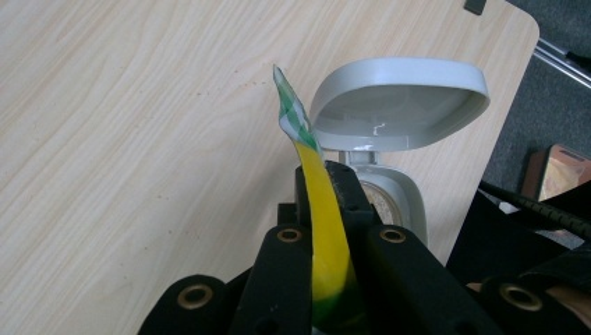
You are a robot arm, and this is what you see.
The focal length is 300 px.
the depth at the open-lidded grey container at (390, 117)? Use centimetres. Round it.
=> Looks like 16 centimetres.
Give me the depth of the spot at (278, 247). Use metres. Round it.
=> I'd say 0.07 metres.
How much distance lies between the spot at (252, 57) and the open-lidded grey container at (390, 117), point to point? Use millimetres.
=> 189 millimetres
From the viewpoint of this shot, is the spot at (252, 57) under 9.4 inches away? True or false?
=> False
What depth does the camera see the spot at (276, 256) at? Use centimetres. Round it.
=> Close to 7 centimetres.
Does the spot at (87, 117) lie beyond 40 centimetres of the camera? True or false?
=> False
